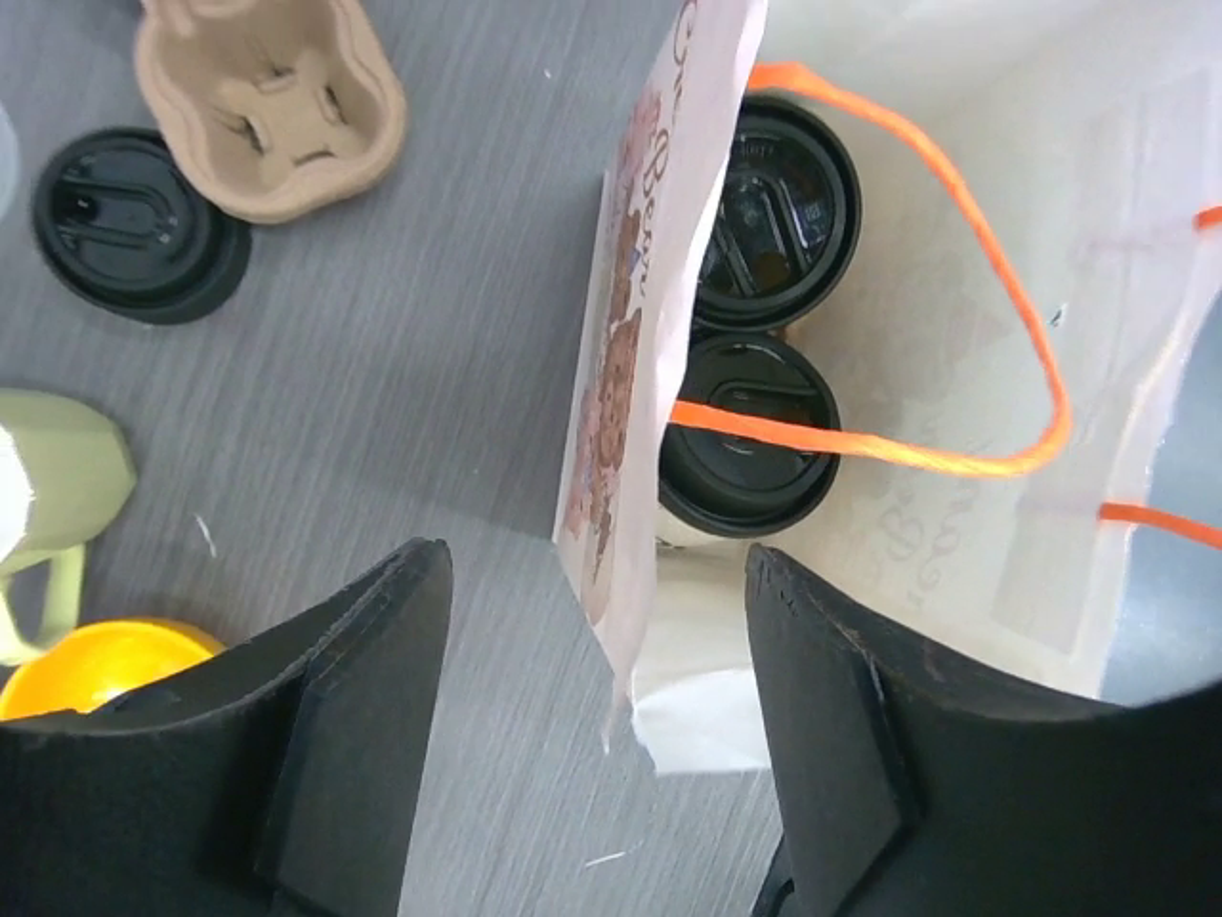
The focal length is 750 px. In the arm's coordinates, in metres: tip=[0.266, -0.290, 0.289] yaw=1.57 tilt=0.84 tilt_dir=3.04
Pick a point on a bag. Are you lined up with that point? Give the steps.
Bag: at (1075, 113)
Going straight down, the gripper lands at: (546, 473)
Gap right in the picture ≈ 0.147 m
Gap up in the picture ≈ 0.117 m
Picture right, in the arm's axes = (cos(yaw), sin(yaw)) = (cos(1.57), sin(1.57)) = (0.001, 1.000)
Picture up, in the arm's axes = (-sin(yaw), cos(yaw)) = (-1.000, 0.001)
Move = gap right × picture right + gap up × picture up = 0.147 × (0.001, 1.000) + 0.117 × (-1.000, 0.001) = (-0.117, 0.147) m
New position = tip + move = (0.266, -0.290) + (-0.117, 0.147) = (0.149, -0.143) m
Length of the move = √((-0.117)² + 0.147²) = 0.188 m
Lined up (within 0.02 m)? 0.188 ≥ 0.02, so no
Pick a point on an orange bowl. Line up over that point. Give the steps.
Orange bowl: at (104, 660)
Going straight down, the gripper lands at: (546, 473)
Gap right in the picture ≈ -0.219 m
Gap up in the picture ≈ -0.087 m
Picture right, in the arm's axes = (cos(yaw), sin(yaw)) = (cos(1.57), sin(1.57)) = (0.001, 1.000)
Picture up, in the arm's axes = (-sin(yaw), cos(yaw)) = (-1.000, 0.001)
Move = gap right × picture right + gap up × picture up = -0.219 × (0.001, 1.000) + (-0.087) × (-1.000, 0.001) = (0.087, -0.219) m
New position = tip + move = (0.266, -0.290) + (0.087, -0.219) = (0.353, -0.509) m
Length of the move = √(0.087² + (-0.219)²) = 0.236 m
Lined up already (within 0.02 m)? 0.236 ≥ 0.02, so no
